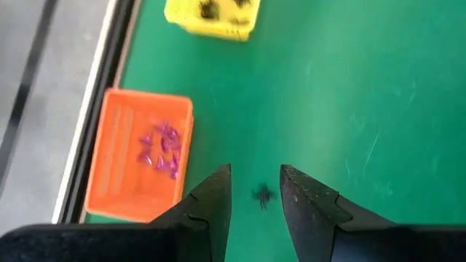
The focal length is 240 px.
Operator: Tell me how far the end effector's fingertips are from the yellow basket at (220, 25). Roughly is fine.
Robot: 24 centimeters
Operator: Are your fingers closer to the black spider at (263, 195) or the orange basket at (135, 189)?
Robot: The black spider
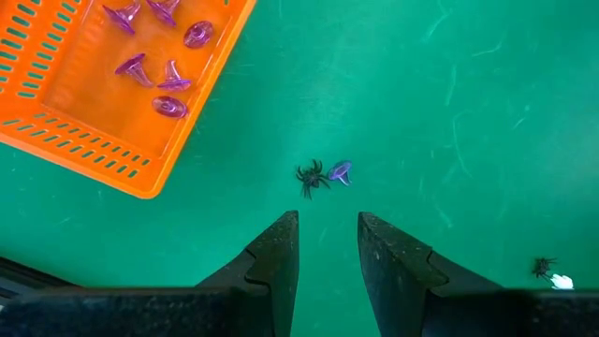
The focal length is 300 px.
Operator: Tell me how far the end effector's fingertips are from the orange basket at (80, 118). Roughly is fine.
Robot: 21 centimeters
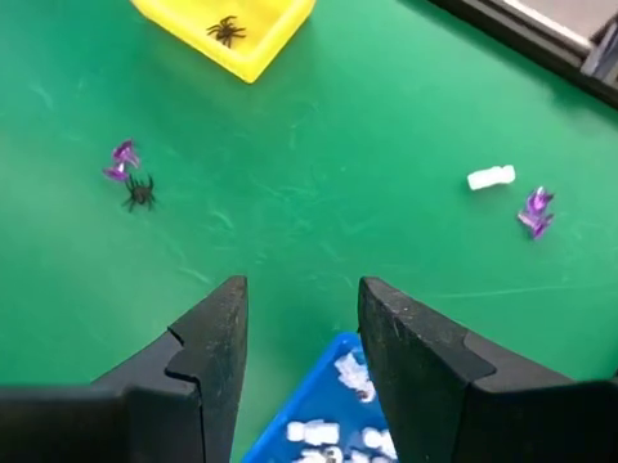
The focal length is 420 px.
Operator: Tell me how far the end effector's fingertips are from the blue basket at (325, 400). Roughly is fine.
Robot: 22 centimeters
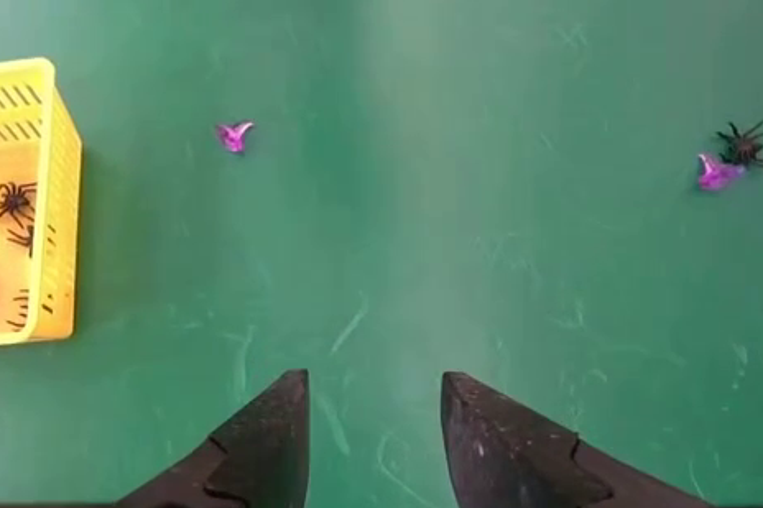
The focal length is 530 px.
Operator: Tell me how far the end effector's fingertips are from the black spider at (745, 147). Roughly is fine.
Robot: 31 centimeters
